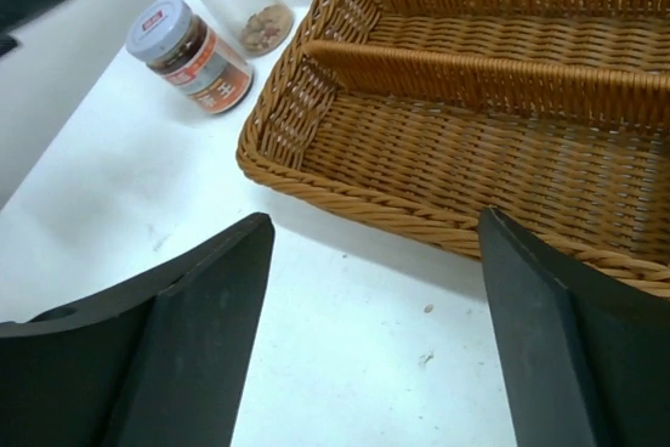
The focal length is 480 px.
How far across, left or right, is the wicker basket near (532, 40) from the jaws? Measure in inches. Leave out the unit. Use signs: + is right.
+4.1
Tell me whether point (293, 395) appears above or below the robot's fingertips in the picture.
below
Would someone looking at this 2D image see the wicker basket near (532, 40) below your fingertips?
no
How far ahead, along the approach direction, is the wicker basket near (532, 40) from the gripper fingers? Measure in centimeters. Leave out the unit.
19.2
